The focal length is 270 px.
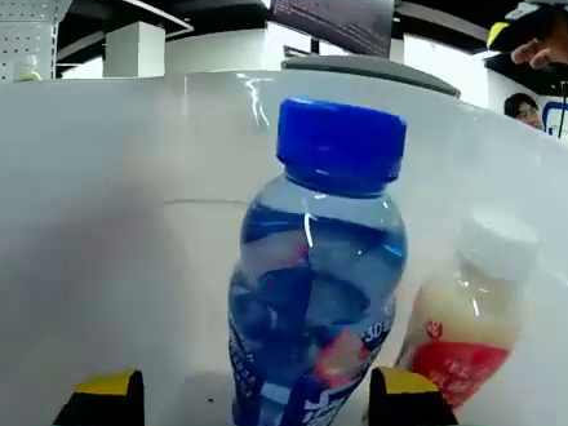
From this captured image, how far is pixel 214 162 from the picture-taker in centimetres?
14.7

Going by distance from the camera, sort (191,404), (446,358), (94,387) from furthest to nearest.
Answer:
(191,404)
(446,358)
(94,387)

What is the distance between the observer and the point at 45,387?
0.194 ft

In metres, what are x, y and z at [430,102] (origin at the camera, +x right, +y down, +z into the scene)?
(0.082, -0.063, 0.127)

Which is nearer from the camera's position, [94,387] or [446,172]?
[94,387]

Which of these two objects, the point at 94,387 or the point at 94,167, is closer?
the point at 94,387

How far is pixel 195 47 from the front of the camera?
4.034 m

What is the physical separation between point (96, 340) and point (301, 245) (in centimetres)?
10.7

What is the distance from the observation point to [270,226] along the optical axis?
0.081 m

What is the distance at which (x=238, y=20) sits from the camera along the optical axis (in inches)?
147.71

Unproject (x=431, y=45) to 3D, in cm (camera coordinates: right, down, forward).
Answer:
(249.5, -281.1, 338.3)

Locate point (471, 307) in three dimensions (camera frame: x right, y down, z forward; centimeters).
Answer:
(7.9, 3.6, 8.8)

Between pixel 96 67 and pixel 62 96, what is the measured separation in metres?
5.657

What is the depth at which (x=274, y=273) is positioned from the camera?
0.262 ft

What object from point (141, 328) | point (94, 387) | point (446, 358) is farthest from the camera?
point (141, 328)

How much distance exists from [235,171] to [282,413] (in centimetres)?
12.6

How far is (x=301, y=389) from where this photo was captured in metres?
0.085

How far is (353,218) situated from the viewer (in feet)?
0.244

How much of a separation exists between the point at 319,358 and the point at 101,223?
11.1cm

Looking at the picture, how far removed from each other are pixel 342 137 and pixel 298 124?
0.012m

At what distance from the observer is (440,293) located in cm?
10.1

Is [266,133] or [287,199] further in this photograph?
[266,133]

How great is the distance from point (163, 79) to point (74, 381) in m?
0.164
